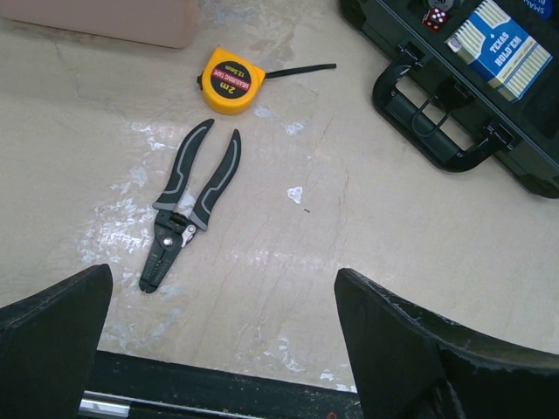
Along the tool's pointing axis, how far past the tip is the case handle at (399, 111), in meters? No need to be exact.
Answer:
0.26 meters along the approach axis.
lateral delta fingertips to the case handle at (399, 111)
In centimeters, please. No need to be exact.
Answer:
Should be 17 centimeters right.
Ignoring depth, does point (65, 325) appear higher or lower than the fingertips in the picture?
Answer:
In the picture, point (65, 325) appears lower than the fingertips.
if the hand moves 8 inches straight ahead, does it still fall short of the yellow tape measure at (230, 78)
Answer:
yes
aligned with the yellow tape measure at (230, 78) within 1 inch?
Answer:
no
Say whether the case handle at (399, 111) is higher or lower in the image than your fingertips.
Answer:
In the image, the case handle at (399, 111) appears higher than the fingertips.
